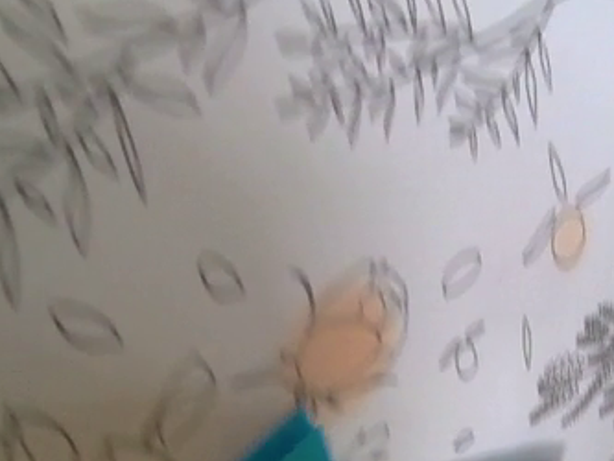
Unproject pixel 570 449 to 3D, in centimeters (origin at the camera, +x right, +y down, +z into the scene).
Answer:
(4.9, 4.1, 12.9)

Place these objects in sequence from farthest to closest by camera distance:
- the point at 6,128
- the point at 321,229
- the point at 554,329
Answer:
1. the point at 554,329
2. the point at 321,229
3. the point at 6,128

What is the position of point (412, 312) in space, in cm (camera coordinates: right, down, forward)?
(1.5, 1.1, 9.9)

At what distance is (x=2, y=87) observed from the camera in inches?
2.54

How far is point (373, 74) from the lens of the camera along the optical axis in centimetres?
8.9

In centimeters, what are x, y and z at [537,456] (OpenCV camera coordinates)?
(4.1, 4.0, 12.3)

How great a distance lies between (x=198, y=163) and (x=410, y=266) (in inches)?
1.37

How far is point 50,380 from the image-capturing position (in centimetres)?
7.0

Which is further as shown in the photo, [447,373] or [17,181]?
[447,373]

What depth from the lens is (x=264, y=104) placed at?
0.265 ft

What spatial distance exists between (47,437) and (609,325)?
0.333ft

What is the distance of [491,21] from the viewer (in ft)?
0.327

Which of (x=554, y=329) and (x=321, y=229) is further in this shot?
(x=554, y=329)

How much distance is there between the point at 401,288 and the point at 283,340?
0.77 inches

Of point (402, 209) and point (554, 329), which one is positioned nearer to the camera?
point (402, 209)

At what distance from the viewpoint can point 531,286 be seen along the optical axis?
4.51 inches

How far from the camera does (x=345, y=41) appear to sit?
86 millimetres

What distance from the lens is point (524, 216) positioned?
4.35 inches

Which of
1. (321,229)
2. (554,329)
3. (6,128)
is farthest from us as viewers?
(554,329)

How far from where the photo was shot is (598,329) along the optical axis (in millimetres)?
128
